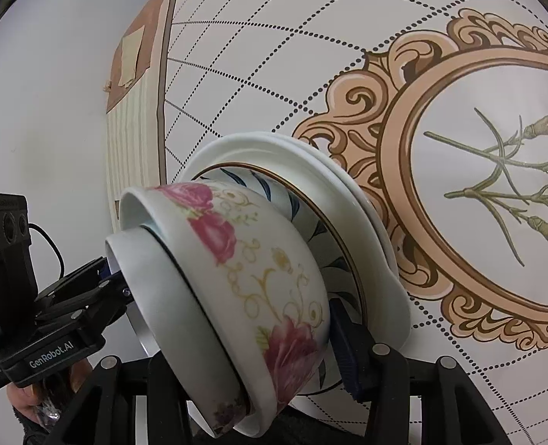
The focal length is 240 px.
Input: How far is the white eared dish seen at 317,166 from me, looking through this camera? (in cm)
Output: 10.7 cm
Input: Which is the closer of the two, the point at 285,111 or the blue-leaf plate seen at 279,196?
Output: The blue-leaf plate seen at 279,196
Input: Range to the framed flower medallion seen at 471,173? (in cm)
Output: 9.4 cm
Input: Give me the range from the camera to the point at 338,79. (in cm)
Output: 13.1 cm
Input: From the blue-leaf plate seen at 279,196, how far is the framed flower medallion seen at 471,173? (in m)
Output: 0.113 m
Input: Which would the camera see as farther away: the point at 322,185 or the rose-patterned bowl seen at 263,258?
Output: The point at 322,185
